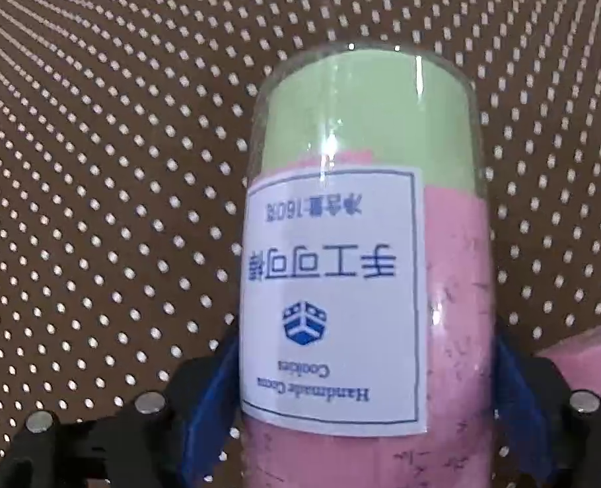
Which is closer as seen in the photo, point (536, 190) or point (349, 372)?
point (349, 372)

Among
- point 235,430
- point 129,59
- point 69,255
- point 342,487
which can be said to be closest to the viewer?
point 342,487

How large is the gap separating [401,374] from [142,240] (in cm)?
12.2

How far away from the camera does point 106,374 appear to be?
0.14 meters

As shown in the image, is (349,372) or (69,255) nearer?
(349,372)

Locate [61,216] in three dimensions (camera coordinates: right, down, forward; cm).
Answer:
(-11.0, -1.1, 16.2)

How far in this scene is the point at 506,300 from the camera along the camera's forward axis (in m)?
0.13

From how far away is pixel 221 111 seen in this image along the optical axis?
0.16 meters

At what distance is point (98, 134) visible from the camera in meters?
0.17

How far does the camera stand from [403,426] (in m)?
0.06

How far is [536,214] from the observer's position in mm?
140

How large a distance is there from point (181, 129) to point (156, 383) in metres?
0.10

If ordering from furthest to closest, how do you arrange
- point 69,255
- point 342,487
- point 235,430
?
point 69,255, point 235,430, point 342,487

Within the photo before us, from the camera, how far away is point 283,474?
0.07 m

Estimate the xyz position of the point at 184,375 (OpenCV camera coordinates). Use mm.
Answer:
(-27, 30, 87)

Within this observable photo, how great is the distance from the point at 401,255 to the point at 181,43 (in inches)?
6.49

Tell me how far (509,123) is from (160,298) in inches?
6.24

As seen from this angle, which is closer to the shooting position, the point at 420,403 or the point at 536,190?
the point at 420,403

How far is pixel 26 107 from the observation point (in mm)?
182

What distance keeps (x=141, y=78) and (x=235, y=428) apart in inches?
6.28

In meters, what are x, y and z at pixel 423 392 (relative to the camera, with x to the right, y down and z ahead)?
(0.021, 0.026, 0.066)

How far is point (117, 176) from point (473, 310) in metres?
0.15

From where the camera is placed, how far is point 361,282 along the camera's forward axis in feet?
0.23
